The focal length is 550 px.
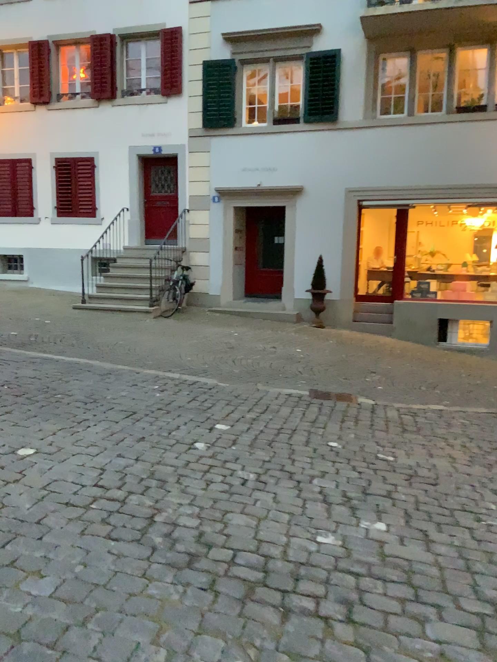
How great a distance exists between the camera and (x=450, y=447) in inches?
179

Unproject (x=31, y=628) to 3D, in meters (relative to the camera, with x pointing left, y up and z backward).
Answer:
(0.75, -1.05, -1.89)

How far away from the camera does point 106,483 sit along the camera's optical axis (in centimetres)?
314

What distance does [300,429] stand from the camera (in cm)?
466

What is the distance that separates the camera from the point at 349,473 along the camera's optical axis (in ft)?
12.2

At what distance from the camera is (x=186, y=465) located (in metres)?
3.56

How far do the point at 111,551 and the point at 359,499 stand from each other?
1550 mm

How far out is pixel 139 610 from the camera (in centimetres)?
203

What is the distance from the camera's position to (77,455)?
3545 mm

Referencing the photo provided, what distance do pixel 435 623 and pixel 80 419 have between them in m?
3.02

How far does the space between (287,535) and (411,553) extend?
61 centimetres

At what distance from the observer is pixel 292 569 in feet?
7.97

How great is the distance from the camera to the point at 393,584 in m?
2.37

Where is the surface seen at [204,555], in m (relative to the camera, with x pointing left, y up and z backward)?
(0.19, -1.04, -2.46)

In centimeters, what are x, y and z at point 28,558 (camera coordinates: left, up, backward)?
(92, -99, -231)
